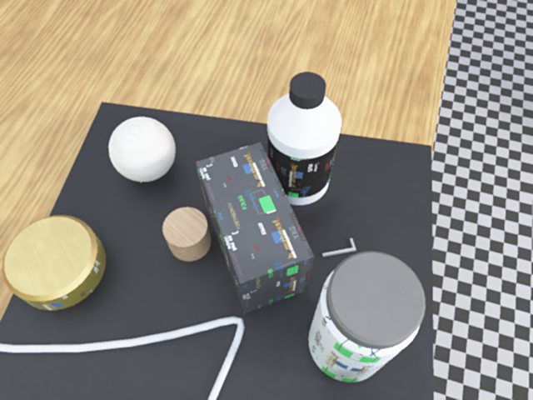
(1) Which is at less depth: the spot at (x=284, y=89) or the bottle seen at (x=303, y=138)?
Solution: The bottle seen at (x=303, y=138)
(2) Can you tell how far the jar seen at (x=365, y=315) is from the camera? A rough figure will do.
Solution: Approximately 29 cm
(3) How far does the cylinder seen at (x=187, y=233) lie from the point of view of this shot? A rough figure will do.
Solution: Approximately 43 cm
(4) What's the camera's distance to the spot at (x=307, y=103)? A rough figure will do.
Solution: Approximately 37 cm
